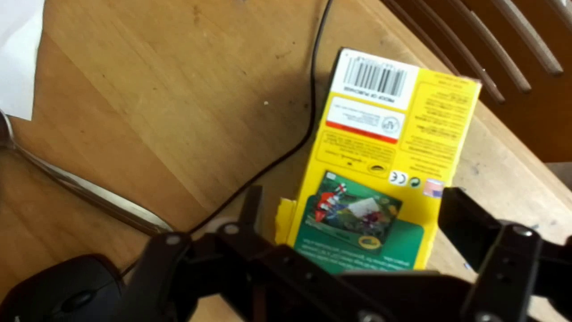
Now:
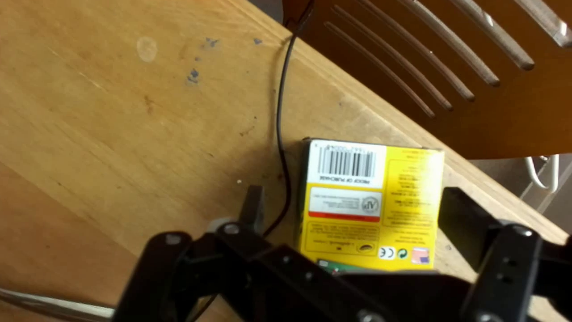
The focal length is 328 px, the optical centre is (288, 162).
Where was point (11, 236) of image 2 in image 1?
[54, 116]
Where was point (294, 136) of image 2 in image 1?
[327, 67]
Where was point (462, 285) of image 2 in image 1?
on the gripper
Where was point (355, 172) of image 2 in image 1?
[381, 89]
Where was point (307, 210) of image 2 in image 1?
[325, 119]
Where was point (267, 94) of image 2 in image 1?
[309, 21]
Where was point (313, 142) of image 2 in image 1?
[344, 51]
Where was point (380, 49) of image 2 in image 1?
[437, 30]
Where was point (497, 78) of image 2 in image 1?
[560, 67]
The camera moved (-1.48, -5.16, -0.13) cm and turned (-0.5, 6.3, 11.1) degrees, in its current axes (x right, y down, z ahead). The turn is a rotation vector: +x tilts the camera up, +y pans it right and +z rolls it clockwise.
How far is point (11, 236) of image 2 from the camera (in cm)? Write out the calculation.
Same point in image 1: (54, 116)
Lens distortion: small
Corrected for the turn = (54, 116) rotated by (0.5, -6.3, -11.1) degrees = (-11, 163)
Disparity in y = 163 - 236 = -73 px
Pixels from centre = 163 - 162 = 1 px
Depth = (focal length × move down - pixels from centre × move ahead) / disparity = (328 × (-5.16) - 1 × (-0.13)) / (-73) = (-1692.48 - (-0.13)) / (-73) = -1692.35 / (-73) = 23.2 cm
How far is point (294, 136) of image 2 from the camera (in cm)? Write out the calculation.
Same point in image 1: (327, 67)
Lens distortion: small
Corrected for the turn = (327, 67) rotated by (0.5, -6.3, -11.1) degrees = (272, 62)
Disparity in y = 62 - 136 = -74 px
Pixels from centre = 62 - 162 = -100 px
Depth = (focal length × move down - pixels from centre × move ahead) / disparity = (328 × (-5.16) - (-100) × (-0.13)) / (-74) = (-1692.48 - 13) / (-74) = -1705.48 / (-74) = 23.0 cm
